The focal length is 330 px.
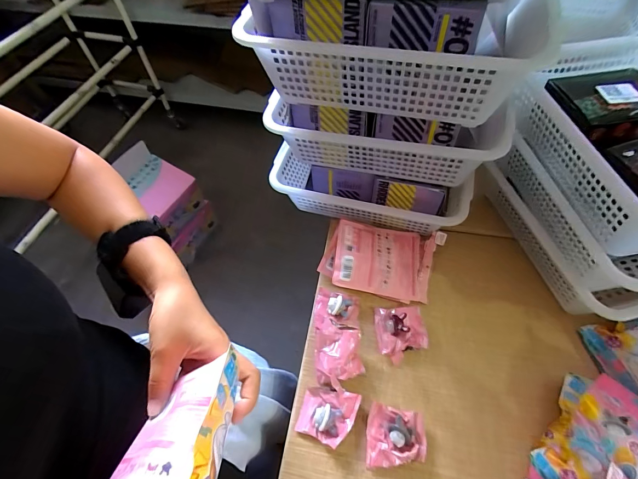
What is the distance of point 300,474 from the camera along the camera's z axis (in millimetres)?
440

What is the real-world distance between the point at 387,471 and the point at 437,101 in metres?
0.48

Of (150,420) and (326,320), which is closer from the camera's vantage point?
(150,420)

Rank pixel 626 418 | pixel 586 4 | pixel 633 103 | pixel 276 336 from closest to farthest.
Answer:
pixel 626 418
pixel 633 103
pixel 586 4
pixel 276 336

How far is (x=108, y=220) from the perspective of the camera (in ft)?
1.06

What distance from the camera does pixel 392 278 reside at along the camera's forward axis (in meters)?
0.56

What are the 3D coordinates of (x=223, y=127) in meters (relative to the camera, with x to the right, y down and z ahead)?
(-0.539, -0.627, 1.842)

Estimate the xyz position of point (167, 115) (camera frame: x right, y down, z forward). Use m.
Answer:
(-0.877, -0.718, 1.893)

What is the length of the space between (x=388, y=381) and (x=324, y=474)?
150 mm

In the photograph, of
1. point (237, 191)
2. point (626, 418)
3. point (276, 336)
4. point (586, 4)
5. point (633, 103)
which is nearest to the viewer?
point (626, 418)

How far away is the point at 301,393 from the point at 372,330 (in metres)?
0.15

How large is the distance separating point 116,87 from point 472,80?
2.19 meters

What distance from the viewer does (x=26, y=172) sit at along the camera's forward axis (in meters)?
0.28

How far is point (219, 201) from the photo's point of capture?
5.530 feet

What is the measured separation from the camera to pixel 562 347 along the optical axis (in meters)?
0.51

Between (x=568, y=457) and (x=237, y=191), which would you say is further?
(x=237, y=191)

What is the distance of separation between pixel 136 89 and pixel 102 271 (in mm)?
1948

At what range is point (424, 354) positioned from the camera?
1.684 ft

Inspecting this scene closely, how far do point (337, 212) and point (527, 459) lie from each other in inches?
18.27

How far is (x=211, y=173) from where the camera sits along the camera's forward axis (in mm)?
1788

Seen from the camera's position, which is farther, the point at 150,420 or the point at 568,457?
the point at 568,457

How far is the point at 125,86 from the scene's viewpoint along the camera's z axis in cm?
189.6

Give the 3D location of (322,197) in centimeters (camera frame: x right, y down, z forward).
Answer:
(0.6, -7.5, 57.5)
